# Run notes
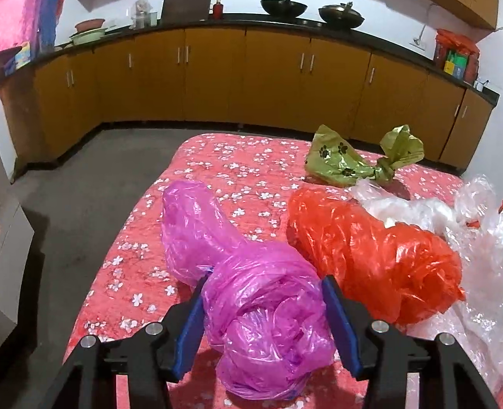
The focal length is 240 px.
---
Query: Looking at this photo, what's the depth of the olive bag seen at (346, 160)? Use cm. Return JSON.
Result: {"value_cm": 29.2}
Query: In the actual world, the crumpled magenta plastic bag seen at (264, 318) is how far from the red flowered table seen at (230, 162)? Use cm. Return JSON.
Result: {"value_cm": 23.9}
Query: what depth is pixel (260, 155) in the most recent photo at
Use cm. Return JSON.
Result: {"value_cm": 32.7}
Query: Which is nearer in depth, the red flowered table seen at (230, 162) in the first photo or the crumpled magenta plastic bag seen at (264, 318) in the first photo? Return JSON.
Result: {"value": "crumpled magenta plastic bag"}
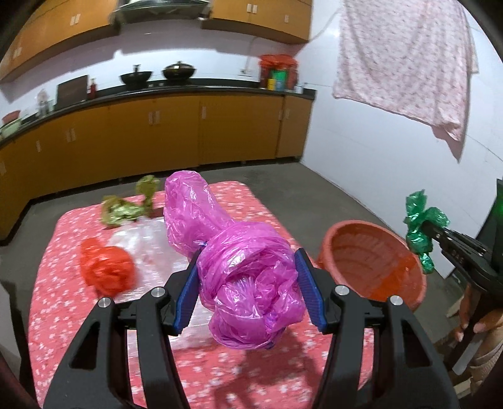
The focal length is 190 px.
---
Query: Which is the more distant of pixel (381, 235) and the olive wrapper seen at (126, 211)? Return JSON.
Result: {"value": "pixel (381, 235)"}
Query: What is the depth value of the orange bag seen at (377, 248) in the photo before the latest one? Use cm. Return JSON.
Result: {"value_cm": 11.8}
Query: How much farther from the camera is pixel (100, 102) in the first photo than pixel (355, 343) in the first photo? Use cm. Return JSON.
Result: {"value_cm": 142.0}
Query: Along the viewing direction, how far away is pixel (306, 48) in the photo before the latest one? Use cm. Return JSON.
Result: {"value_cm": 117.4}
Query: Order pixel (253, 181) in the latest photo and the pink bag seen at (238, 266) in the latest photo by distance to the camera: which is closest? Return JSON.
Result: {"value": "pink bag seen at (238, 266) in the latest photo"}
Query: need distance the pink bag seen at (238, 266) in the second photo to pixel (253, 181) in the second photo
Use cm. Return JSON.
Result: {"value_cm": 161.4}
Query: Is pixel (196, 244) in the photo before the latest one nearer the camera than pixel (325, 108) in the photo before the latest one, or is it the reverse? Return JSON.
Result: {"value": "pixel (196, 244) in the photo before the latest one"}
